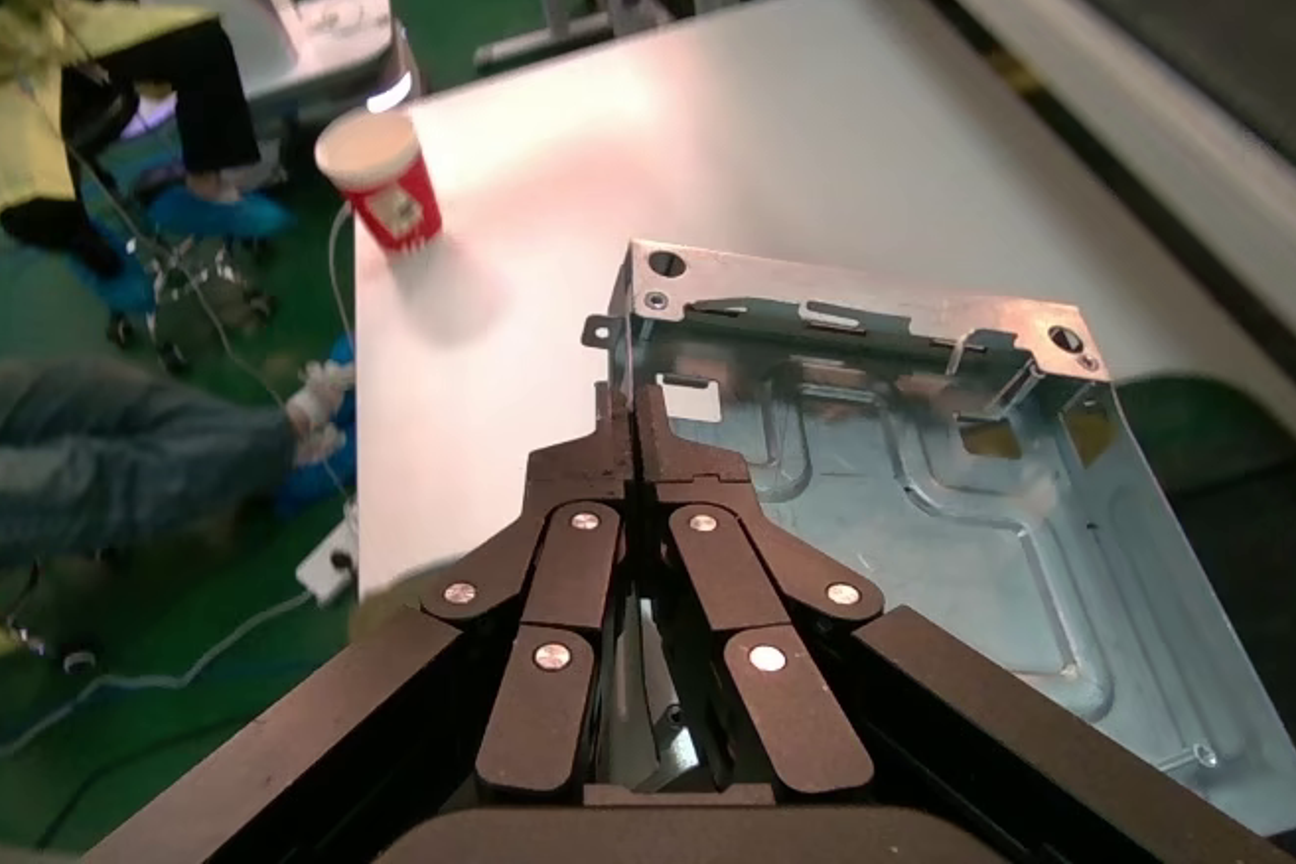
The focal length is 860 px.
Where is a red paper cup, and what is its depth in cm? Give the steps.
Pixel: (371, 162)
Endpoints: (343, 116), (435, 234)
Span in pixels = √((435 - 343)² + (234 - 116)²) = 150 px
True span ≈ 11.9 cm
Distance = focal length × true span / span in pixels = 860 × 11.9 / 150 = 68.2 cm
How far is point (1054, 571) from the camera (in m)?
0.173
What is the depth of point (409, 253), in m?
0.757
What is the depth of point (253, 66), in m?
1.998
